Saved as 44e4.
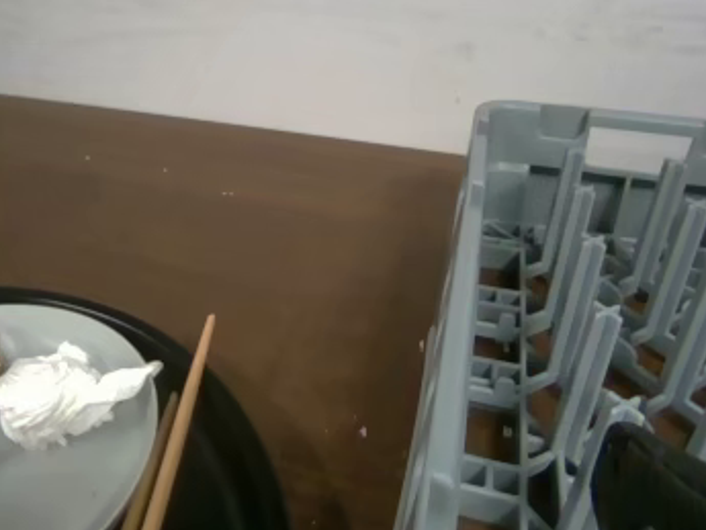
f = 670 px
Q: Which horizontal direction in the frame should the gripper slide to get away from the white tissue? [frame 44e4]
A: right
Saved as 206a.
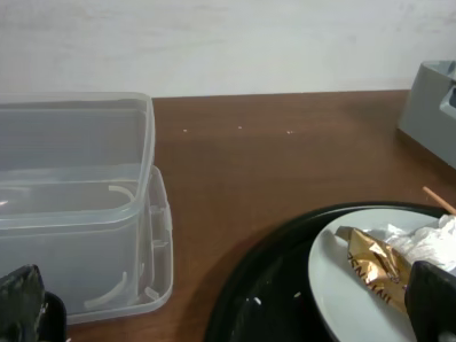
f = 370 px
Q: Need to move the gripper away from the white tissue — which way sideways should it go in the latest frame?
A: left
